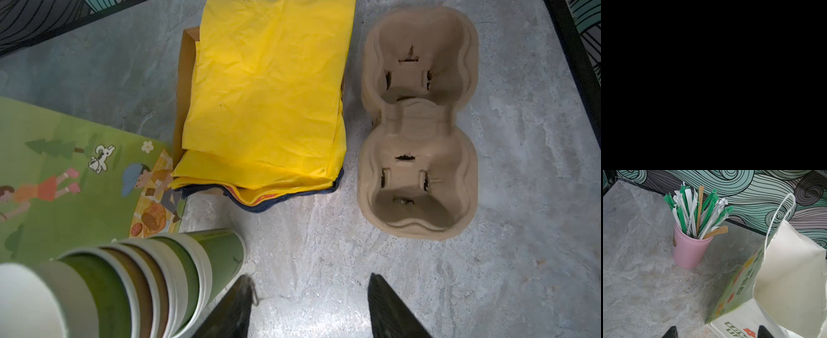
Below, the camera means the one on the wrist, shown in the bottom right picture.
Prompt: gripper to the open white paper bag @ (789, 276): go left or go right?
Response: right

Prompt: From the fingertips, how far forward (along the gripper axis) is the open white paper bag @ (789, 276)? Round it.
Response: 23 cm

